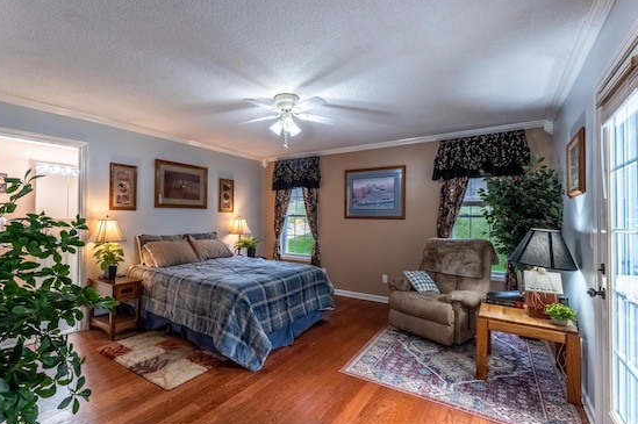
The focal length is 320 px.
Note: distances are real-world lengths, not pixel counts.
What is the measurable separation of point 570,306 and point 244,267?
10.5ft

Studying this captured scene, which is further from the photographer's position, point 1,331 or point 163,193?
point 163,193

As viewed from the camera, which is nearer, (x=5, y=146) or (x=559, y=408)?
(x=559, y=408)

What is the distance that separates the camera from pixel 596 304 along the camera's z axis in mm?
2028

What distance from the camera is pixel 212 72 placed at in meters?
2.55

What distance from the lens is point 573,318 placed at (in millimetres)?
2417

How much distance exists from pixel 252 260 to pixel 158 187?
1633 mm

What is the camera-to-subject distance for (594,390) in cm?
210

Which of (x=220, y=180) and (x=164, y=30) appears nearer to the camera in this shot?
(x=164, y=30)

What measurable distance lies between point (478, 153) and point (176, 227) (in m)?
4.19

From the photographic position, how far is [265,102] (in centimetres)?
316

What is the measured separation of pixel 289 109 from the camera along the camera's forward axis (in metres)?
3.02

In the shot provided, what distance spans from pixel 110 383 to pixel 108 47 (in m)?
2.47

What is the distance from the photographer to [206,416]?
2.08 m

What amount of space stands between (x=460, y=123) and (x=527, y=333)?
8.09 ft

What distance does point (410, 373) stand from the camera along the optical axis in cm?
271

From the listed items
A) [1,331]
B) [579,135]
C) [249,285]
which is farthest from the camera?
[249,285]

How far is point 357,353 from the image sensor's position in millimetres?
3078

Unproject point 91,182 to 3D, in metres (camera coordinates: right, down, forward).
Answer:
(-2.64, -0.34, 3.62)

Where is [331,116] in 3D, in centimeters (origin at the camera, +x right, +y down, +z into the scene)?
(13, -107, 365)

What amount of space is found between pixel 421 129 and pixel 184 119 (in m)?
2.92

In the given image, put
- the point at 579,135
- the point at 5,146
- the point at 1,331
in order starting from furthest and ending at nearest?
the point at 5,146
the point at 579,135
the point at 1,331

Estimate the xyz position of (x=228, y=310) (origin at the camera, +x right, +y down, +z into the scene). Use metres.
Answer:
(-0.80, 0.86, 2.80)
